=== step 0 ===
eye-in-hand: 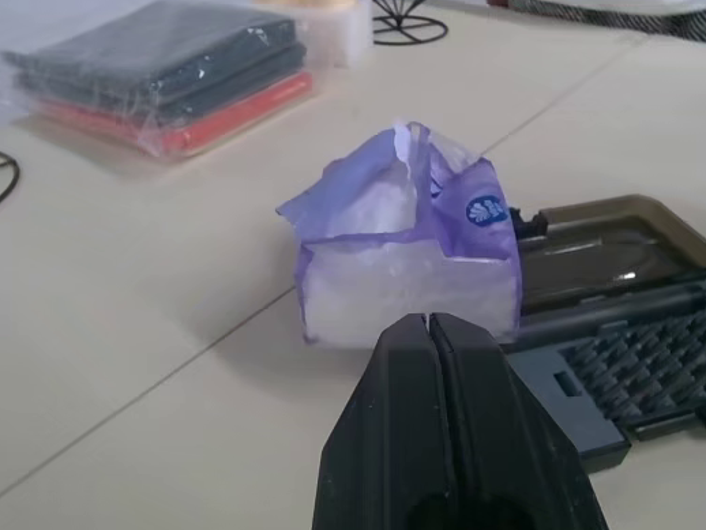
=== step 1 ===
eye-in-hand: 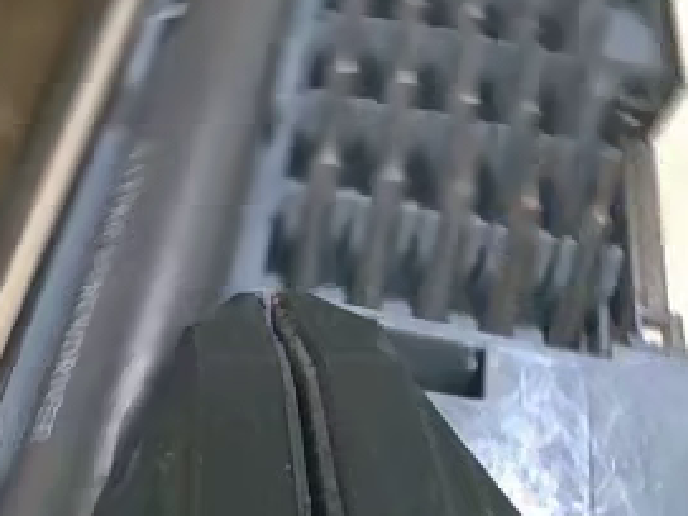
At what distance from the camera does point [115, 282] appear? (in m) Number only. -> 0.131
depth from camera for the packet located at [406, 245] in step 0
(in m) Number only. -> 0.216
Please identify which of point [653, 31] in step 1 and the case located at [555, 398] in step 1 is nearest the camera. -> case located at [555, 398] in step 1
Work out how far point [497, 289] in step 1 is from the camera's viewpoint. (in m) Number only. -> 0.137
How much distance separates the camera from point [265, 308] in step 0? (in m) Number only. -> 0.298
